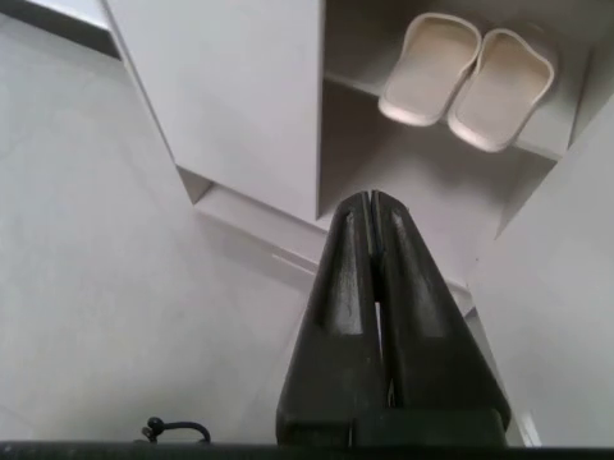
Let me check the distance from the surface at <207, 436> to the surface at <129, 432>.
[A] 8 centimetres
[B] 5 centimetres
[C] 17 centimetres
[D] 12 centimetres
D
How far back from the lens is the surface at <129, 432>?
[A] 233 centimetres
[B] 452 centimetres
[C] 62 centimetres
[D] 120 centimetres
C
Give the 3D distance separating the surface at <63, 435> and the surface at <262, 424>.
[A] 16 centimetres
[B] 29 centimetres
B
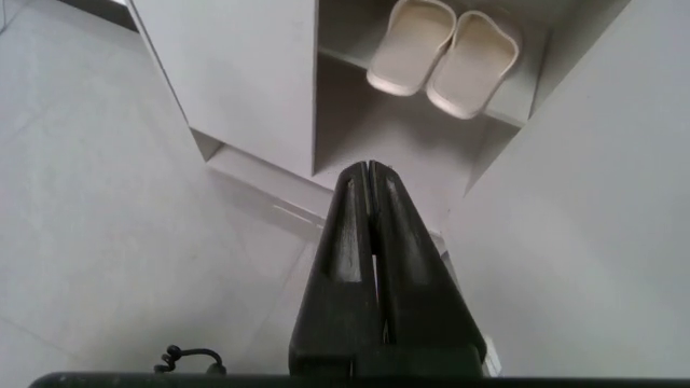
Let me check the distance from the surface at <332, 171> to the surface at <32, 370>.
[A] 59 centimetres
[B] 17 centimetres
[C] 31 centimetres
A
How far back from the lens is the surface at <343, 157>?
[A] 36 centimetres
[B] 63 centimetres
B
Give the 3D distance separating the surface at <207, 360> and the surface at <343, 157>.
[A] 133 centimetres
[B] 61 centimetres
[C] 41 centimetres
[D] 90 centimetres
C
